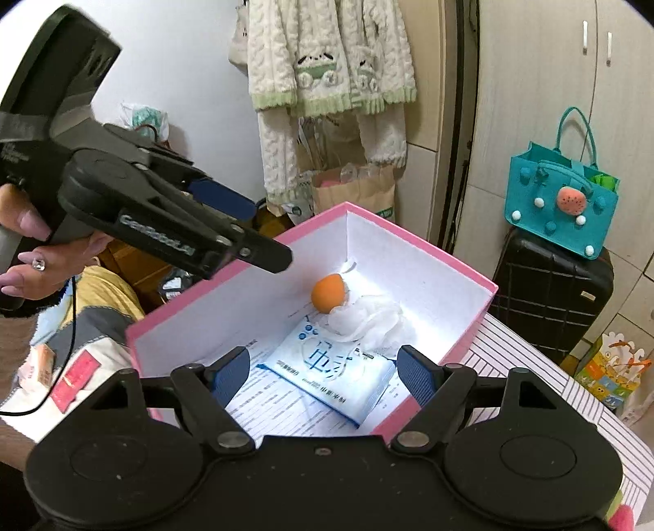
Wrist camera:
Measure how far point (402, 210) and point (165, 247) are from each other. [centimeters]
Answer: Roughly 129.6 centimeters.
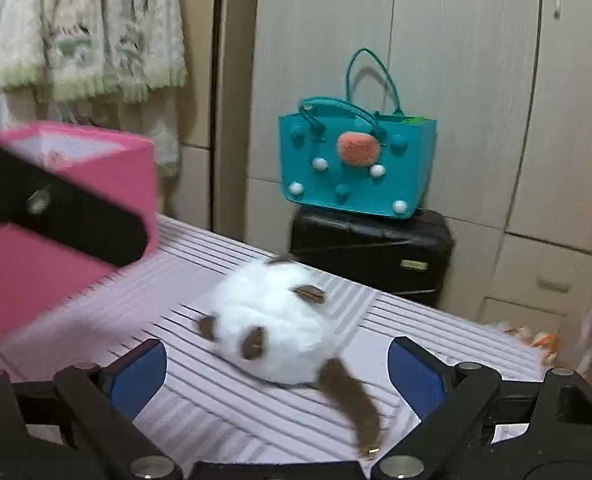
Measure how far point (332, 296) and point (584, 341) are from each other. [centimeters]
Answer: Roughly 83.1 centimeters.
